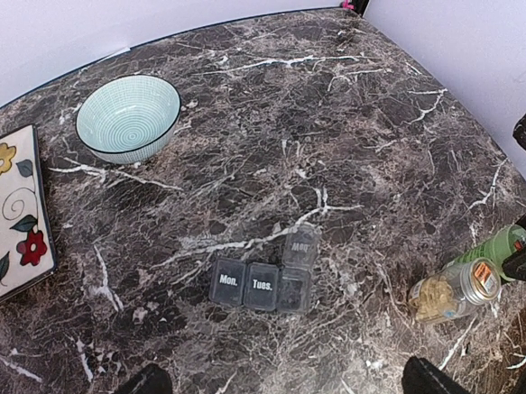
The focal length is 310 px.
> If someone accidentally deleted half the image and the floral square plate at 27,247 survived, which half went, left or right? Answer in JSON.
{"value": "right"}
> With col = 1 - int(2 * x / width), which index would the floral square plate at 27,247 get, column 1 or column 0? Answer in JSON.
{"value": "column 1"}
> Once the photo is flipped left to right, which side of the frame holds the bottle at 449,295, left or right? Answer in JSON.
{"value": "left"}
> Which way should the gripper drift, right or left, to steer clear of the pale green bowl at 127,119? Answer in JSON.
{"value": "right"}
